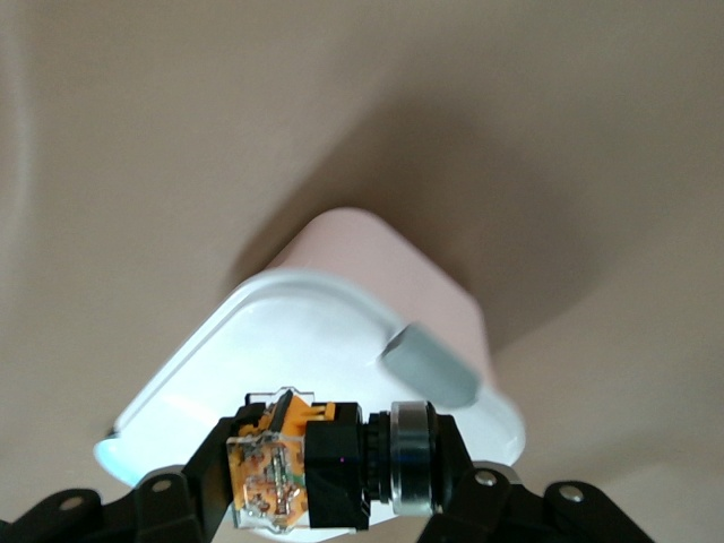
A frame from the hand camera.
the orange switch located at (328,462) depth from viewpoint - 130 millimeters
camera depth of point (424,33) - 292 millimeters
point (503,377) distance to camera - 470 millimeters
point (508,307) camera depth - 414 millimeters
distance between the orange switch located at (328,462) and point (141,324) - 458 millimeters
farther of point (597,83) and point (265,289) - Point (597,83)
